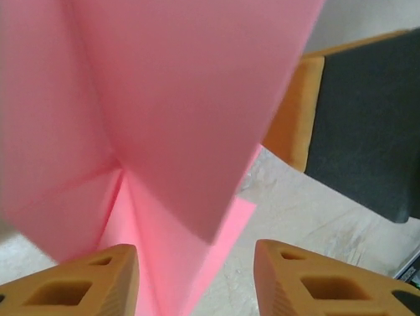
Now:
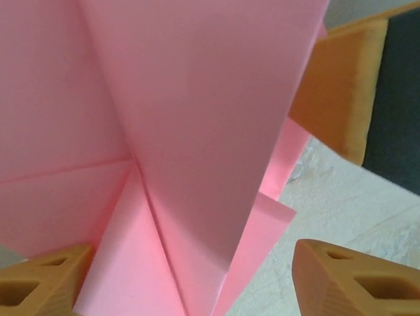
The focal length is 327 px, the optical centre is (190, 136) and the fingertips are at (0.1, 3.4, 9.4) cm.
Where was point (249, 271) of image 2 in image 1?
[210, 273]
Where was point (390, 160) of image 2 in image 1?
[325, 167]
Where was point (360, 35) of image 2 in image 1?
[304, 67]
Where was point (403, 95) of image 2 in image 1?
[337, 116]
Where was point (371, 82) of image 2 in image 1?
[312, 105]
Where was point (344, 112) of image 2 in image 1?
[293, 128]
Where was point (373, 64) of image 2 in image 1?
[313, 90]
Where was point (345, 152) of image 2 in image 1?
[291, 160]
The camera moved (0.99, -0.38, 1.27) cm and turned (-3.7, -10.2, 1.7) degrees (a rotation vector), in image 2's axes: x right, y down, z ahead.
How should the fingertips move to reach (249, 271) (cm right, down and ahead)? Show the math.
Match in image 1: (210, 273)
Lens distortion: small
With the camera's turn undone = (210, 273) rotated by (3.7, 10.2, -1.7) degrees = (272, 251)
Disparity in x = 272 - 249 = 23 px
Pixels from centre = 272 - 190 = 82 px
Depth = (focal length · move right - pixels from centre · move ahead) / disparity = (327 · 0.99 - 82 · 1.27) / 23 = (323.73 - 104.14) / 23 = 219.59 / 23 = 9.5 cm
Right of the camera = (x - centre x) · depth / focal length = (249 - 190) · 9.5 / 327 = 1.7 cm
Down from the camera = (y - centre y) · depth / focal length = (271 - 136) · 9.5 / 327 = 3.9 cm
Offset = (right, down, depth) - fingertips = (1.7, 3.9, 9.5) - (0.1, 3.4, 9.4) = (1.6, 0.5, 0.1) cm
Would the fingertips close on that exact spot? yes
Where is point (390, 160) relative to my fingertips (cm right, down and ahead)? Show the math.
Match in image 1: (325, 167)
Lens distortion: small
With the camera's turn undone = (325, 167) rotated by (3.7, 10.2, -1.7) degrees = (399, 142)
Disparity in y = 142 - 160 = -18 px
Pixels from centre = 142 - 136 = 6 px
Depth = (focal length · move down - pixels from centre · move ahead) / disparity = (327 · (-0.38) - 6 · 1.27) / (-18) = (-124.26 - 7.62) / (-18) = -131.88 / (-18) = 7.3 cm
Right of the camera = (x - centre x) · depth / focal length = (390 - 190) · 7.3 / 327 = 4.5 cm
Down from the camera = (y - centre y) · depth / focal length = (160 - 136) · 7.3 / 327 = 0.5 cm
Offset = (right, down, depth) - fingertips = (4.5, 0.5, 7.3) - (0.1, 3.4, 9.4) = (4.4, -2.9, -2.1) cm
Would the fingertips close on that exact spot? no
